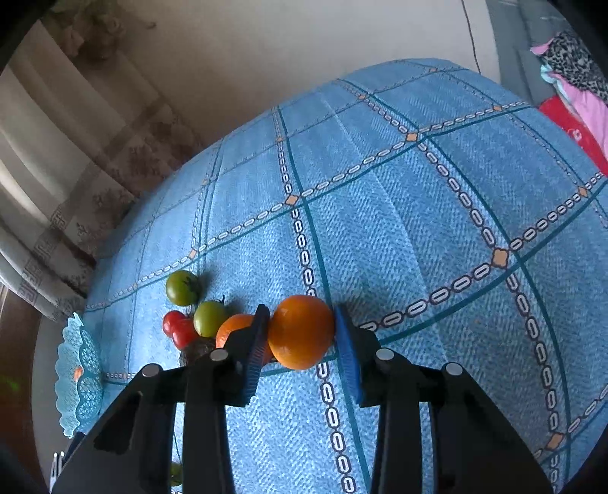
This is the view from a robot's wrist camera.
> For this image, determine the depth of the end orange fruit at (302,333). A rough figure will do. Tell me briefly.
Estimated at 11cm.
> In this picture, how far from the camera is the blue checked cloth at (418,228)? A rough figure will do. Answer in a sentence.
I'd say 14cm.
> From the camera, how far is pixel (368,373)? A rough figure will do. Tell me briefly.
Looks like 7cm.
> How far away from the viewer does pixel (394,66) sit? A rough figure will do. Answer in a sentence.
It's about 28cm away.
